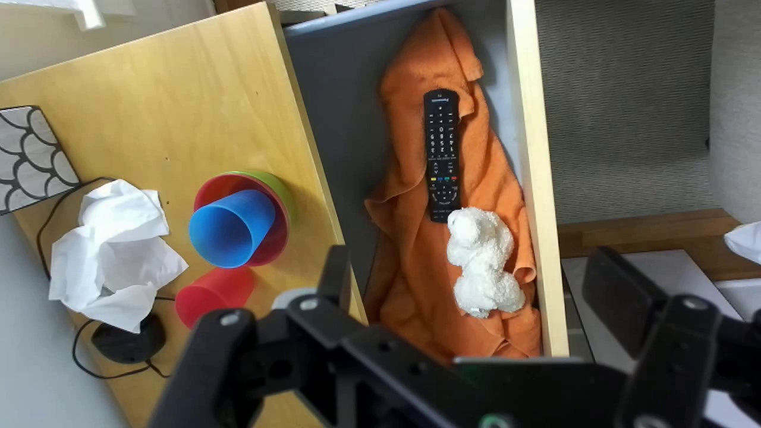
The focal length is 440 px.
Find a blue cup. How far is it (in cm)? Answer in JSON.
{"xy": [228, 224], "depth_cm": 52.1}
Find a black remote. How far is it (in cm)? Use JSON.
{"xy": [440, 100], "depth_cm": 65.1}
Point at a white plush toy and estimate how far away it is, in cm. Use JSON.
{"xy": [479, 247], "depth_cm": 66.1}
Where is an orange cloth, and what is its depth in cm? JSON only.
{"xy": [413, 277], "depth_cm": 77.7}
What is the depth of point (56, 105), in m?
0.564
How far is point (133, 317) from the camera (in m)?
0.590
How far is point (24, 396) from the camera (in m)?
0.623
